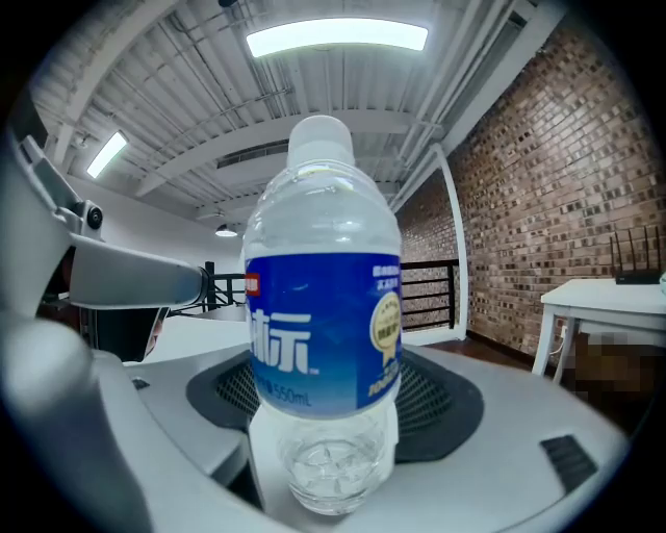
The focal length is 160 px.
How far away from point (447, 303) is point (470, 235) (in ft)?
2.838

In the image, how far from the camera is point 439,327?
1.507 metres

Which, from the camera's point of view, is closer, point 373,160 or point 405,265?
point 405,265

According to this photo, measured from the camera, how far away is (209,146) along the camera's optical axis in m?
1.518

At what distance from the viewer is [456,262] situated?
1.532m

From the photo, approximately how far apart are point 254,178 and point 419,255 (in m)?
3.147

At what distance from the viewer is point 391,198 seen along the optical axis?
3546 mm

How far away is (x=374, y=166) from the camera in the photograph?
2564 millimetres

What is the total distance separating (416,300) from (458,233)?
53.89 inches

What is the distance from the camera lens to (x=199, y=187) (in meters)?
2.527

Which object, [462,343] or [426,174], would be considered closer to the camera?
[462,343]

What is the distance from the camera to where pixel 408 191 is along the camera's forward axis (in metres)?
2.692

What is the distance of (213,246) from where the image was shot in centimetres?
397.4

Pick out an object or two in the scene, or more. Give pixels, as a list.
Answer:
- white cap (321, 140)

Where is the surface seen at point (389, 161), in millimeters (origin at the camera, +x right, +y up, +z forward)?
(1029, 1876, 2422)

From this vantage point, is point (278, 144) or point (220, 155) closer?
point (220, 155)

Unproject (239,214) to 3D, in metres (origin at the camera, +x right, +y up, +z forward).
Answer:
(-2.708, 1.509, 4.100)

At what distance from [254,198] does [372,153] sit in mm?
2704
